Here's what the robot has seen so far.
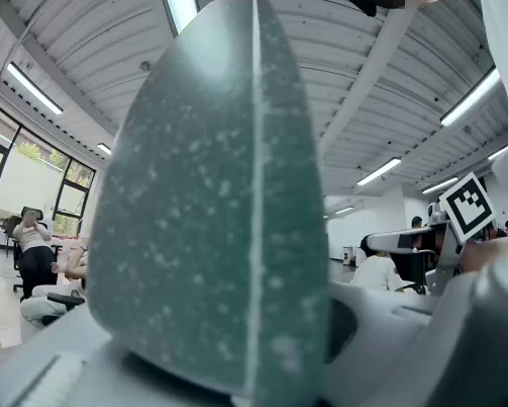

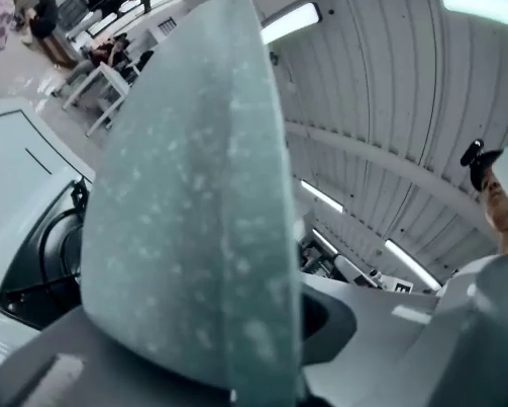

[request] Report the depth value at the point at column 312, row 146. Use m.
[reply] Estimated at 2.89 metres.
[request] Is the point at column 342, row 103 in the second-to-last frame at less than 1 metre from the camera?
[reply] no
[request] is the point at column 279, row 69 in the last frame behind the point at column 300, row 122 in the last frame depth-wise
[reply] no
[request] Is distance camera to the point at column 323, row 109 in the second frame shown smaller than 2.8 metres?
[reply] yes
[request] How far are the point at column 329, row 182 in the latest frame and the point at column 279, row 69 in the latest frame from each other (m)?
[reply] 2.52 metres or so.
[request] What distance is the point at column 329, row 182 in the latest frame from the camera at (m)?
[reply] Estimated at 3.28 metres.
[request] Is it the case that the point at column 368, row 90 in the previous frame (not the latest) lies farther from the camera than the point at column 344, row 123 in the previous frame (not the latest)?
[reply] no
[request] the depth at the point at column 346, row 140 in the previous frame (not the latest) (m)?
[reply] Roughly 2.33 metres.
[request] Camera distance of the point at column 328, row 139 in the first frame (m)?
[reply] Approximately 2.15 metres.
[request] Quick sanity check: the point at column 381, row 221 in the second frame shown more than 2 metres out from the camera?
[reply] yes
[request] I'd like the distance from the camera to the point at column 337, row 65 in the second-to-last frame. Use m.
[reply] About 1.13 metres from the camera.
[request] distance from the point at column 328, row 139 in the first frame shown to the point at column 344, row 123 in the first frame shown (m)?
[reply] About 0.39 metres, straight-line.
